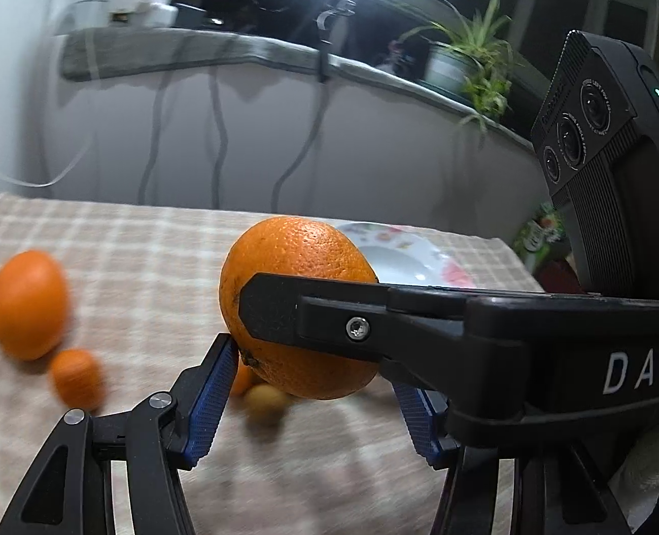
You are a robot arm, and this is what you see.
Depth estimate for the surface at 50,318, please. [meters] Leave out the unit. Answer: 0.135
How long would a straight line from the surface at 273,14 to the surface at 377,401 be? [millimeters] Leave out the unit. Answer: 1268
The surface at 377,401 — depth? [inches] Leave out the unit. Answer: 8.3
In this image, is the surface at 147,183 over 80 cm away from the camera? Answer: Nope.
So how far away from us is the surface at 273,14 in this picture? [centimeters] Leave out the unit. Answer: 88.0
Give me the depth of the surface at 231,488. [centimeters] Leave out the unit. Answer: 13.5
